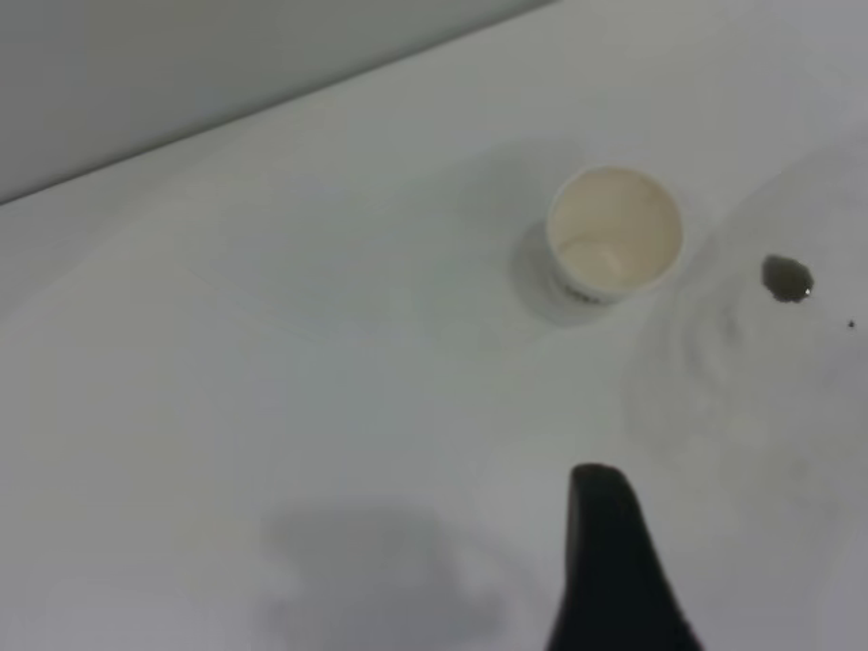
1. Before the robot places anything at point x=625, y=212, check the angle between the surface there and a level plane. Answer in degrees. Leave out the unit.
74
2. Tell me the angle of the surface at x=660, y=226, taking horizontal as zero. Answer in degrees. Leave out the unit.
75
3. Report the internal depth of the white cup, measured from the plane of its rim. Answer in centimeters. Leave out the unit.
8.0
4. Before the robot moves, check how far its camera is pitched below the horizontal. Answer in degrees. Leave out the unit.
77
